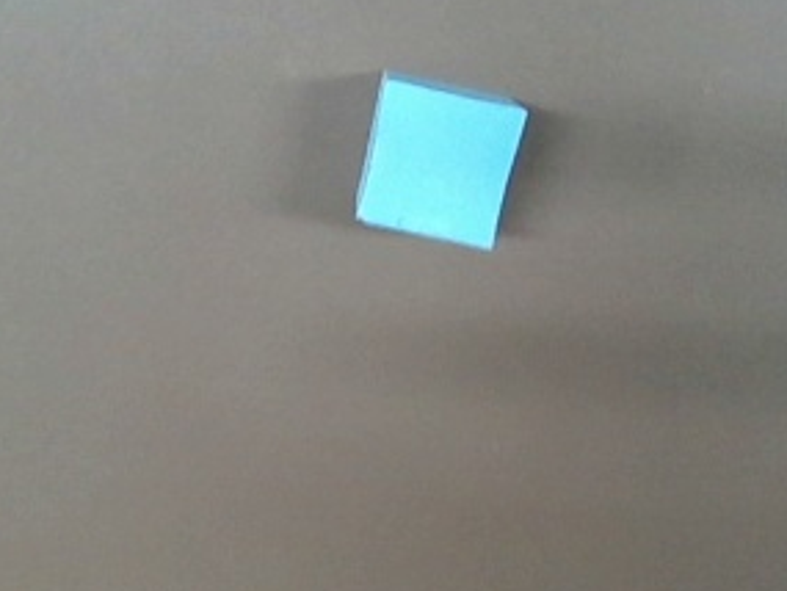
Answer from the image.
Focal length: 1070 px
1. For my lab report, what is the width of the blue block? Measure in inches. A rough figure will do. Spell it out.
Two inches
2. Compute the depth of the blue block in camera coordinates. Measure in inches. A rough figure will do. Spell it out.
Seventeen inches
